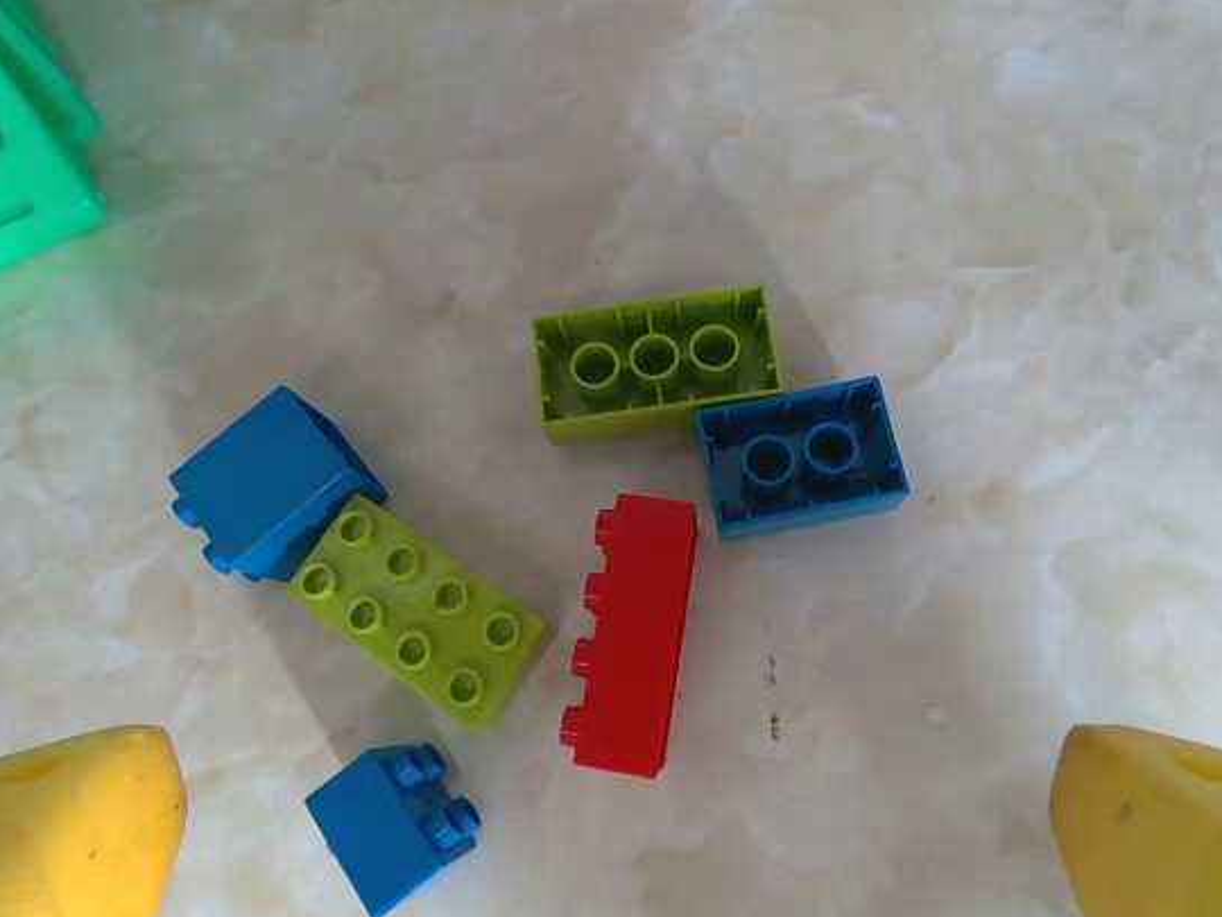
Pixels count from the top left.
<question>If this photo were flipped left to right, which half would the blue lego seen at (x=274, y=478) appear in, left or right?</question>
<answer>right</answer>
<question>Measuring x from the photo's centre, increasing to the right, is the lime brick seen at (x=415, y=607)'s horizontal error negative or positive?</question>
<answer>negative</answer>
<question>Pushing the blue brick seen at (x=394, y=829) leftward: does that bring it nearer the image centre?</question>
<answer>no</answer>
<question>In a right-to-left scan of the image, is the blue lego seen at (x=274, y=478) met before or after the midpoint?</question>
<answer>after</answer>
